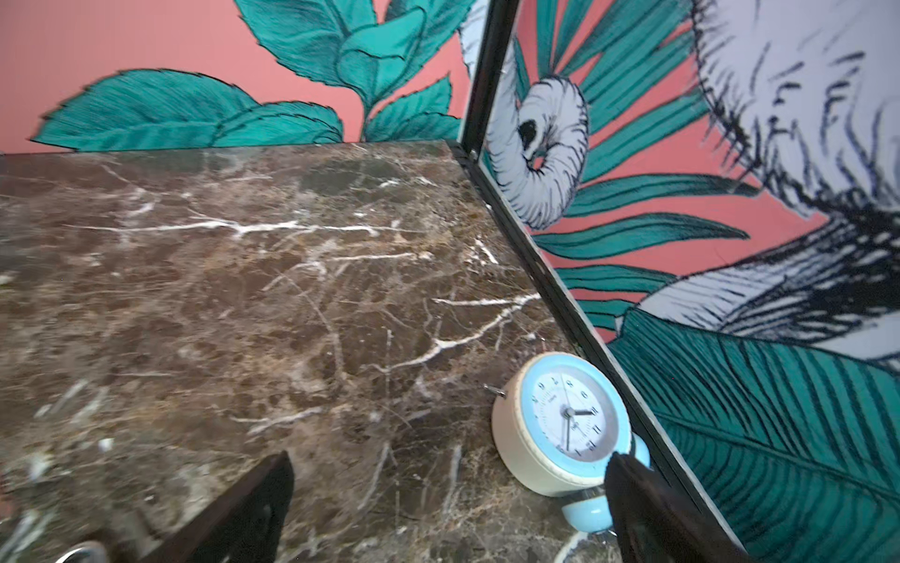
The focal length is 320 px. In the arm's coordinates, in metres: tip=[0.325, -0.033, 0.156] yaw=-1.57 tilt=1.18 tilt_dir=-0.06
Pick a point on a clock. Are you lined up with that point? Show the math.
Clock: at (565, 419)
Spot straight below the gripper: (410, 532)
Gap right in the image ~ 0.094 m
Gap up in the image ~ 0.052 m
Image right, in the arm's axes = (cos(yaw), sin(yaw)) = (cos(-1.57), sin(-1.57)) = (0.001, -1.000)
Image up, in the arm's axes = (-sin(yaw), cos(yaw)) = (1.000, 0.001)
Move = gap right * image right + gap up * image up = 0.094 * (0.001, -1.000) + 0.052 * (1.000, 0.001) = (0.052, -0.094) m
New position = tip + move = (0.325, -0.033) + (0.052, -0.094) = (0.377, -0.127) m
Length of the move = sqrt(0.052**2 + (-0.094)**2) = 0.107 m
Lined up (within 0.02 m)? 0.107 >= 0.02, so no
